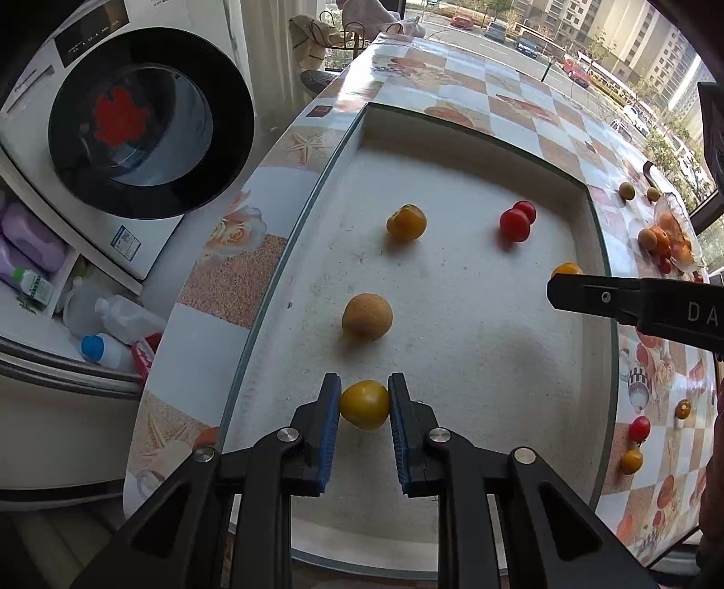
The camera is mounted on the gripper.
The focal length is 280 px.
Set the gripper width for the tan round fruit @ 368,313: how wide is it? Tell me briefly.
Answer: Just about 0.024 m.
I want to know how far the yellow fruit @ 365,401 is from the camera. Tell me briefly.
Answer: It's 0.108 m away.
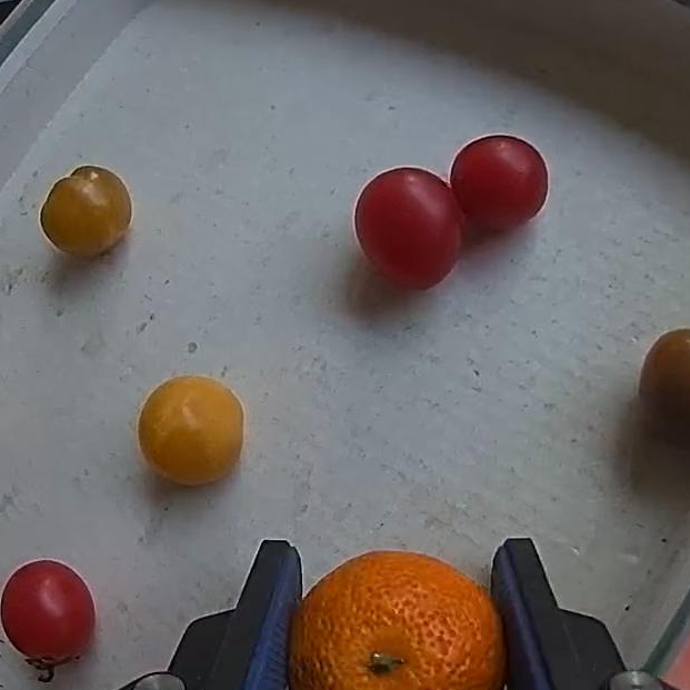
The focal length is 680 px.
Set the gripper width for the red tomato @ 407,215: how wide is it? Tell me briefly.
Answer: Just about 0.020 m.
I want to know how far the orange @ 395,651 is from the camera. Tell me briefly.
Answer: It's 0.095 m away.
